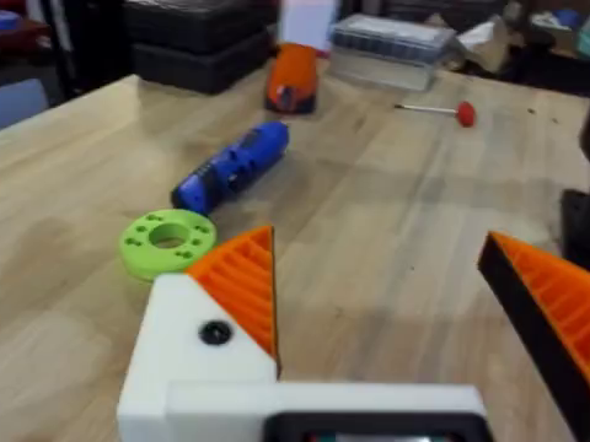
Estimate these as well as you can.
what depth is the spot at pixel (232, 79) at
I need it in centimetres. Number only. 77.6
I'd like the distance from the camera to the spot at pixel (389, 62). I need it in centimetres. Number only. 80.5
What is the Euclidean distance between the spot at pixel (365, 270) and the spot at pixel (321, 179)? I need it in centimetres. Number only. 16.5
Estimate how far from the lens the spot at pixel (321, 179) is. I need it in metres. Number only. 0.553
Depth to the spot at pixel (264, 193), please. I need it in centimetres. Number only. 51.9
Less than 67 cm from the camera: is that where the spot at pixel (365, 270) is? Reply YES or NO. YES
